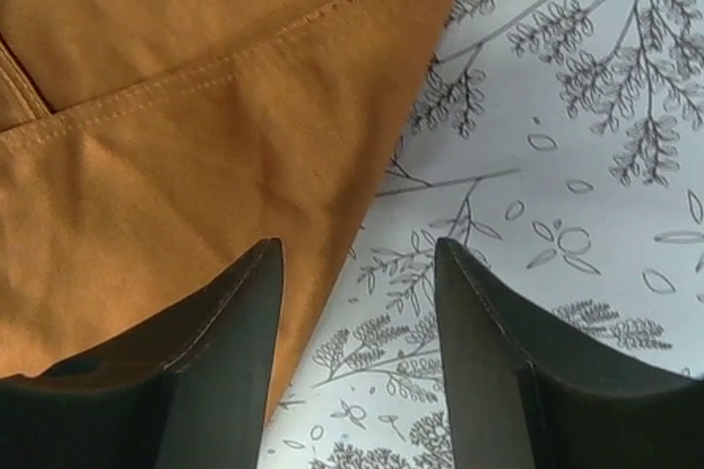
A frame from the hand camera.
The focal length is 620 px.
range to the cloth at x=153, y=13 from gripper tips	9 cm
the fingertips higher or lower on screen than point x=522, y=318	higher
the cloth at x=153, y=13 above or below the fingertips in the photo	above
